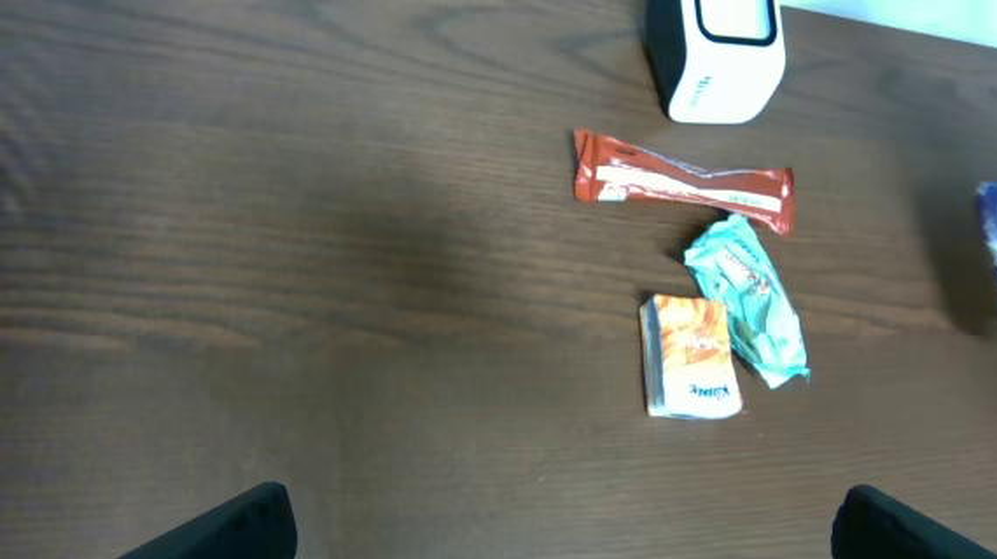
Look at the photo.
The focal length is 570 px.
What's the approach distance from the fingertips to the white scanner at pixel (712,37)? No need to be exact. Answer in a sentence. To be level with the white scanner at pixel (712,37), the gripper must still advance 38 cm.
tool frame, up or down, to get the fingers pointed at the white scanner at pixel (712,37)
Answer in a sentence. For pointing at the white scanner at pixel (712,37), the required vertical shift in the gripper's frame is up.
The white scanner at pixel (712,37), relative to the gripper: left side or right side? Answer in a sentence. The lateral correction needed for the white scanner at pixel (712,37) is to the right.
